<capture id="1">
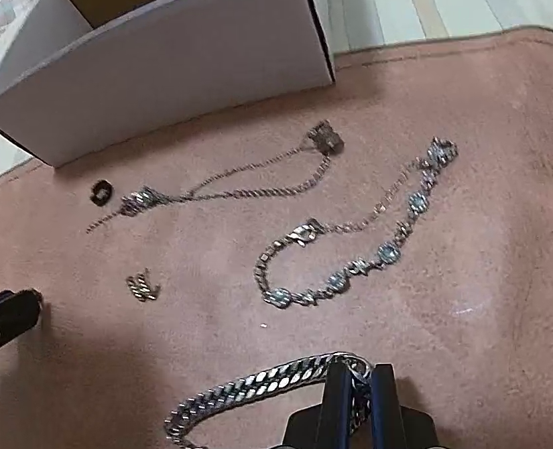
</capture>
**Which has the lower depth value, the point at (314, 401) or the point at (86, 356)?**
point at (314, 401)

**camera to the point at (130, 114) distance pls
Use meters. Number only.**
0.198

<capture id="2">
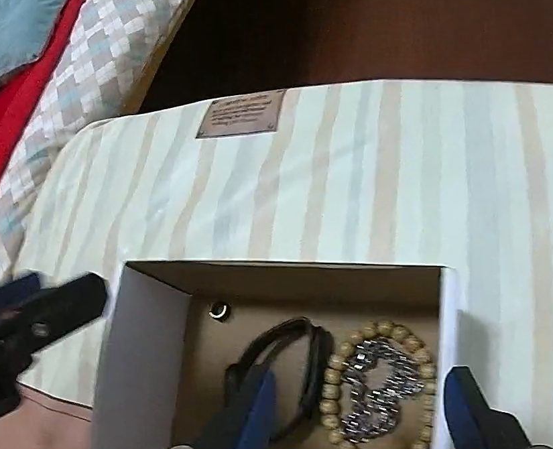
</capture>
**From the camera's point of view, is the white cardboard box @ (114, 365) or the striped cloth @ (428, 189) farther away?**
striped cloth

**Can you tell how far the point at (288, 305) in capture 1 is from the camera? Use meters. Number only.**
0.148

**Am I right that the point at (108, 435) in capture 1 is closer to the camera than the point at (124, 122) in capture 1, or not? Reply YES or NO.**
YES

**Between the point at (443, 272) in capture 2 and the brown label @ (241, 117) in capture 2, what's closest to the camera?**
point at (443, 272) in capture 2

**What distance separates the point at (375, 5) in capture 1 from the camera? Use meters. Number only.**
0.201

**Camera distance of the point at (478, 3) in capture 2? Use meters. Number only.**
0.897

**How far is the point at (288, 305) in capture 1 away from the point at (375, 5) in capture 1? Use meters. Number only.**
0.167

